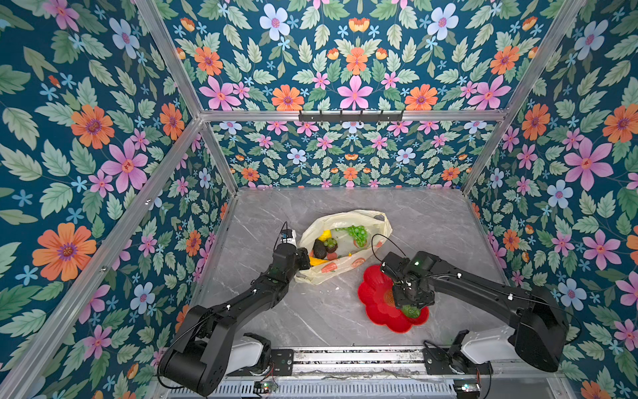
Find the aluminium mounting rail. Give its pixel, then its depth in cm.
(311, 373), 73.7 cm
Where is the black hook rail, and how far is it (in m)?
(341, 117), 0.939 m
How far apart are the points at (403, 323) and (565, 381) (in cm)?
49.6
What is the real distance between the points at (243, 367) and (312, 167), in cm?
83.2
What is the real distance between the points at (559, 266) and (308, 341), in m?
0.835
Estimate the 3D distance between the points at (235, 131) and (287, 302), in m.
0.721
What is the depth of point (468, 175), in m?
1.205
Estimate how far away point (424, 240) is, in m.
1.041
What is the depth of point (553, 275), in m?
0.781
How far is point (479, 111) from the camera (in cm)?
95.0
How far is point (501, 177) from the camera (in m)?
1.019
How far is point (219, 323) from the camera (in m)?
0.440
